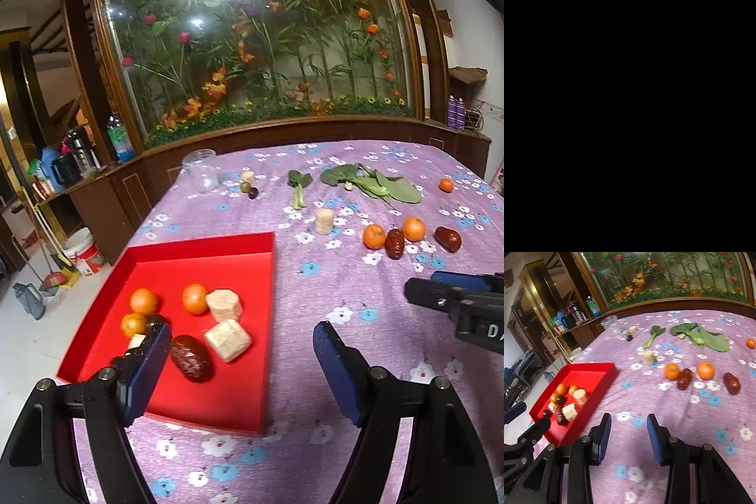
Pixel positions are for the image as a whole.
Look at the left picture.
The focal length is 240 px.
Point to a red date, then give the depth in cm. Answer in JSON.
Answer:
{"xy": [191, 358], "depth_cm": 19.2}

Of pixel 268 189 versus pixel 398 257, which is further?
pixel 268 189

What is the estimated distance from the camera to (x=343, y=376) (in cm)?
7.5

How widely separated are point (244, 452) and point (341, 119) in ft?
4.705

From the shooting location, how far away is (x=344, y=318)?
0.225 meters

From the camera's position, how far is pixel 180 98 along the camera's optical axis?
1.149 metres

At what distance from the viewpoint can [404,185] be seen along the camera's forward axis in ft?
1.339

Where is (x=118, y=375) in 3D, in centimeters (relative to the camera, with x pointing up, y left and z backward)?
(-4.4, 4.8, -6.7)

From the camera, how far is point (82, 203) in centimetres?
132.9

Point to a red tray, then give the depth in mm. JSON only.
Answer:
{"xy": [243, 248], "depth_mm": 323}

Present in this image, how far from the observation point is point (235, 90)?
1130 millimetres

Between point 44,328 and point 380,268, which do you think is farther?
point 44,328

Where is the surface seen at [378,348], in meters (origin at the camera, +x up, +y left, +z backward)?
(-0.089, -0.121, -0.190)

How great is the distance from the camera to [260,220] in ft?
1.289

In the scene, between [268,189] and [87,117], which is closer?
[268,189]

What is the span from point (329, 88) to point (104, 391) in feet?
5.048

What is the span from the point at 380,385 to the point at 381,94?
5.306 feet

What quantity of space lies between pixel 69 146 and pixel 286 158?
1721 millimetres

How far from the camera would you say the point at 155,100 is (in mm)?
1158
